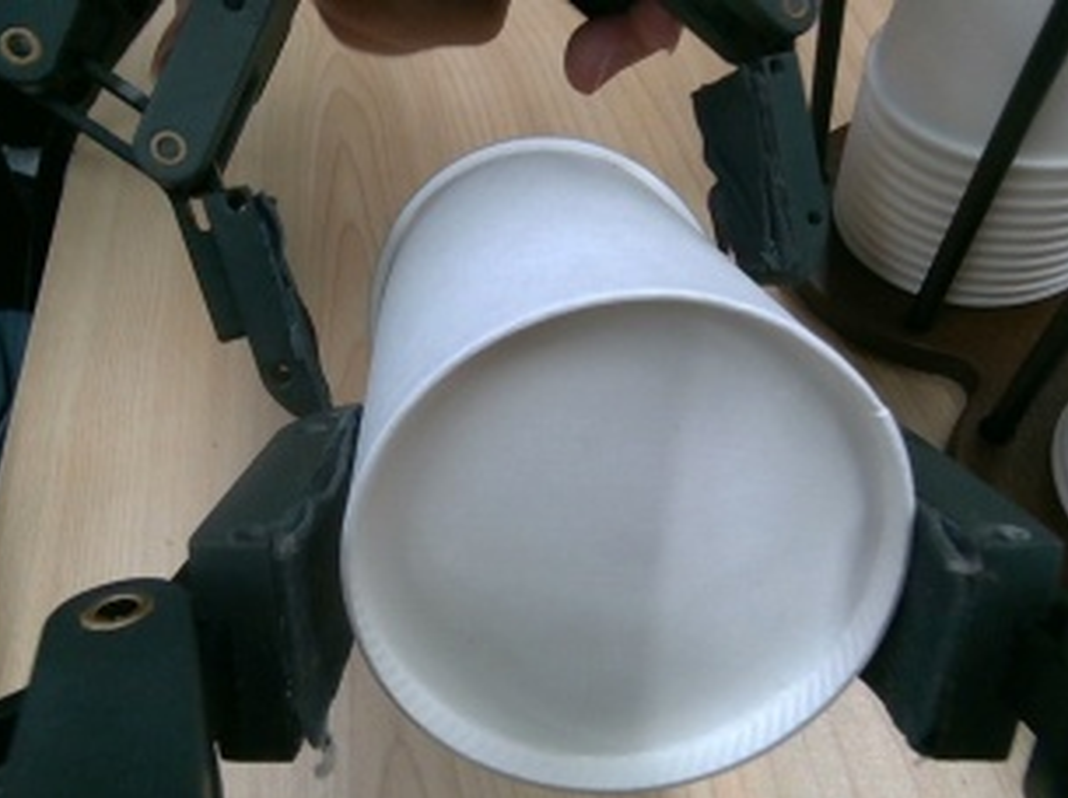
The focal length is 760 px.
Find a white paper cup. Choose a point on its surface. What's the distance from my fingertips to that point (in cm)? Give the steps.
Where the fingertips would meet: at (583, 478), depth ≈ 11.2 cm
White paper cup: at (632, 516), depth ≈ 7.3 cm
Forward = object depth - fingertip depth = 7.3 - 11.2 = -3.9 cm
Right of the fingertips ≈ 0.2 cm
Down from the fingertips ≈ 0.1 cm
Distance = √(forward² + right² + down²) = √((-3.9)² + 0.2² + 0.1²) = 3.9 cm
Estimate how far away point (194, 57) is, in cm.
11.6
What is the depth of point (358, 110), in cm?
32.2
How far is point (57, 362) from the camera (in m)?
0.269
